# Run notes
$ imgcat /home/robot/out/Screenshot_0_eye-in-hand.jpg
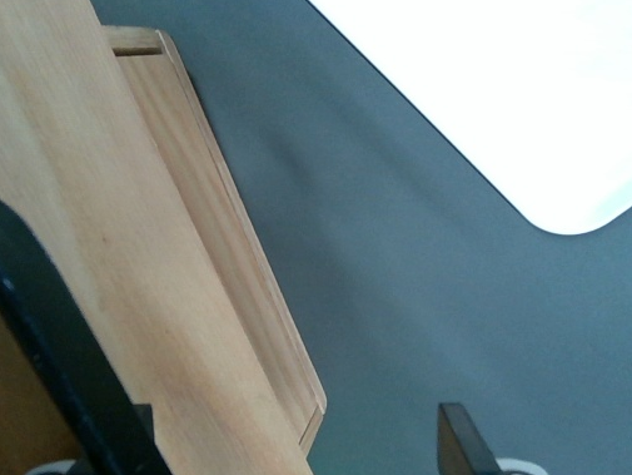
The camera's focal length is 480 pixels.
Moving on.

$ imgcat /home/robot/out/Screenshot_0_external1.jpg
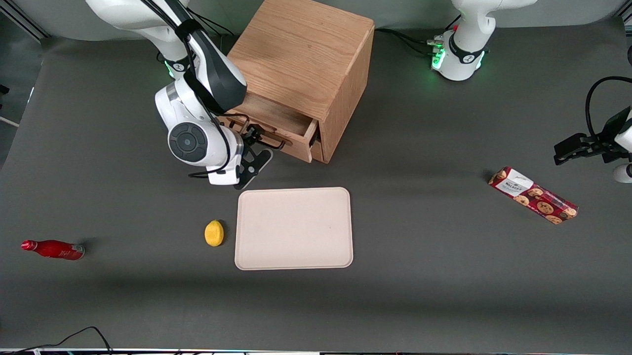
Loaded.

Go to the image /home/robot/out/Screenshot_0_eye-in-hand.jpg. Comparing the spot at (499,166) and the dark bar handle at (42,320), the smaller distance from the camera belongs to the dark bar handle at (42,320).
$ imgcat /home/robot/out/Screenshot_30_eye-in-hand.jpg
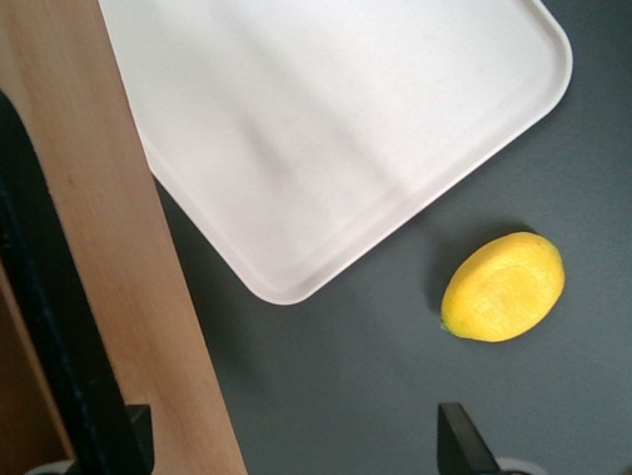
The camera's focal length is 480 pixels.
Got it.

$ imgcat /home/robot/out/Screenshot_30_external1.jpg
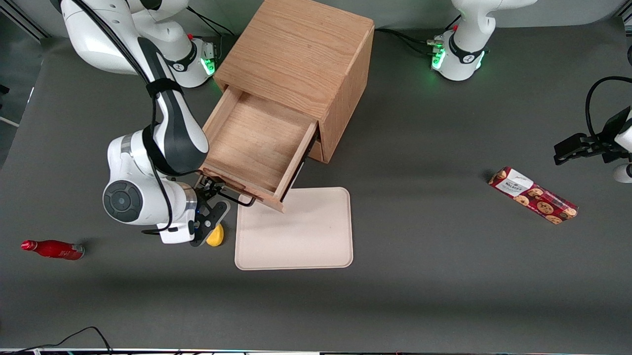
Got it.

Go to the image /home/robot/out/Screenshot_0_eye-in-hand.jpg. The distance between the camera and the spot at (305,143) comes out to 356 mm.
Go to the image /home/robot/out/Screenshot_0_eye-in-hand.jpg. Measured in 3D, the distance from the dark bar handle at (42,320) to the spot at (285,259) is 304 mm.
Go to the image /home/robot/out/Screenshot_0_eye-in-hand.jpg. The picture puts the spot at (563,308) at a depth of 338 mm.
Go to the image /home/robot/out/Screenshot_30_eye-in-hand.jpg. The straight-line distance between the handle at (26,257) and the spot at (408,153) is 272 mm.
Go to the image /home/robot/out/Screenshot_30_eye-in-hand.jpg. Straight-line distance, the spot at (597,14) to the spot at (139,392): 314 mm.
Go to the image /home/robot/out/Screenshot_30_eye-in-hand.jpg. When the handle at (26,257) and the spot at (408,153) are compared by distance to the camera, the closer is the handle at (26,257).
